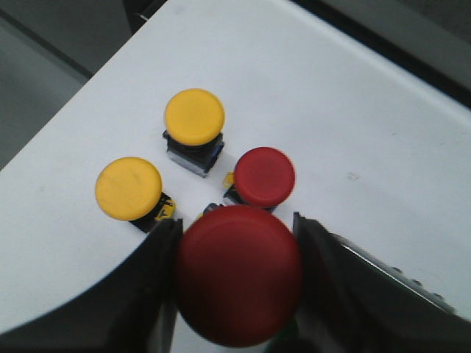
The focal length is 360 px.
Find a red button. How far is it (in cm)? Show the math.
Location: (239, 274)
Edges: (174, 276), (301, 276)
Apparent size = 301 - 174 = 127 px
Real size ≈ 3.7 cm
Distance = focal length × real size / apparent size = 360 × 3.7 / 127 = 10.5 cm
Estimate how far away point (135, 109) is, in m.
0.31
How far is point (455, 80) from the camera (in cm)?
33.1
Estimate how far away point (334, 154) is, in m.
0.31
